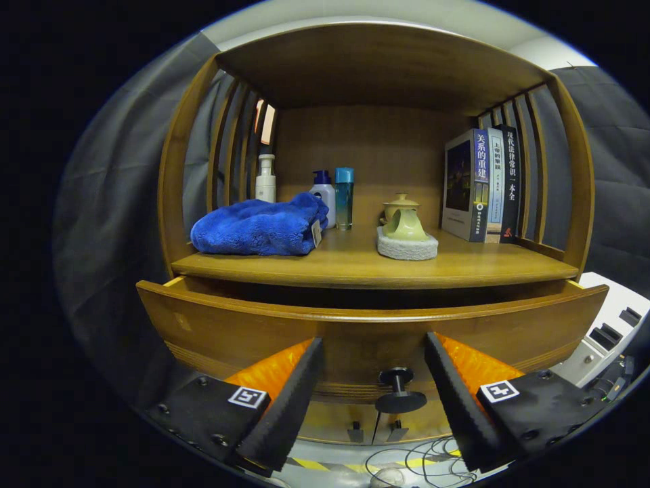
[request] Any drawer in view? (yes/no)
[reply] Yes.
[request] How far away does the surface at x=461, y=400 sit from the point where this was shot, in millimeters? Tell me briefly.
[reply] Estimated at 54 mm.
[request] What depth does the camera see the surface at x=260, y=269 at, in millimeters? Tell me briefly.
[reply] 233 mm.
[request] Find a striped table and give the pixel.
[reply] I can't tell, because I don't see any striped table.
